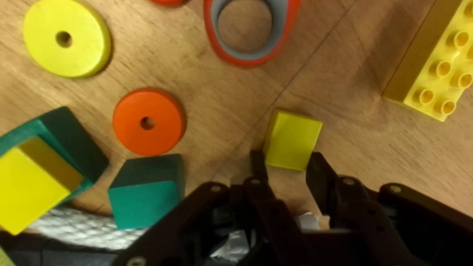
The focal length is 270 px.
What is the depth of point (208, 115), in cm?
15.9
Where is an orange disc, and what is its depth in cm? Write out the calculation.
Location: (148, 113)
Edges: (112, 121), (183, 121)
Size in pixels = 183 − 112 = 71 px
True size ≈ 3.6 cm
Depth = focal length × true size / size in pixels = 270 × 3.6 / 71 = 13.7 cm
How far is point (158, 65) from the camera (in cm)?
14.6
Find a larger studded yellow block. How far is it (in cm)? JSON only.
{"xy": [432, 78], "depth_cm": 15.0}
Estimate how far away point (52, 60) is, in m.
0.129
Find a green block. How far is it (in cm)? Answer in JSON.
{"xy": [146, 188], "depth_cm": 13.1}
